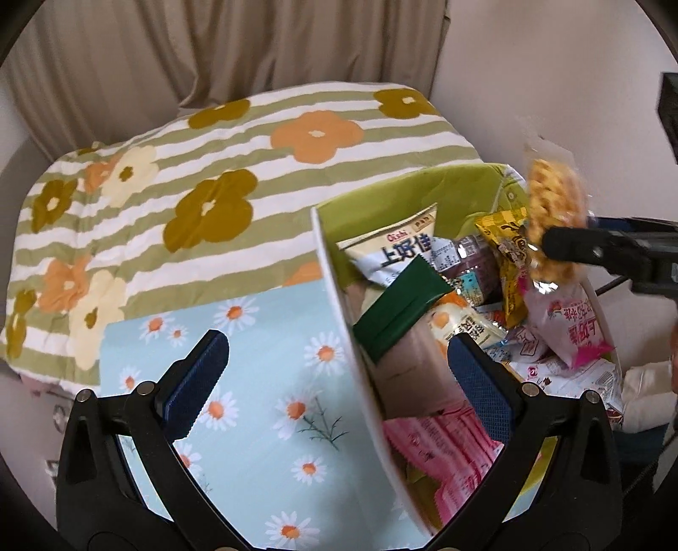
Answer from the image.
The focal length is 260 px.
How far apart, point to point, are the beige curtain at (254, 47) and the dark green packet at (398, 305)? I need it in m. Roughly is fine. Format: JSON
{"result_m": 1.26}
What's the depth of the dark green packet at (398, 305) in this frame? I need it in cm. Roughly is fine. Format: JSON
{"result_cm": 23}
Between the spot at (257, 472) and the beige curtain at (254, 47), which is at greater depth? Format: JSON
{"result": "beige curtain at (254, 47)"}
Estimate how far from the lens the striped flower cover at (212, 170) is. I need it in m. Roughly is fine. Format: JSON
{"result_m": 0.78}
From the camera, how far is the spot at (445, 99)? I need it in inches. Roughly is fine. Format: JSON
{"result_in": 43}
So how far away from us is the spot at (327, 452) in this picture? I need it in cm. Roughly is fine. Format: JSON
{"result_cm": 25}
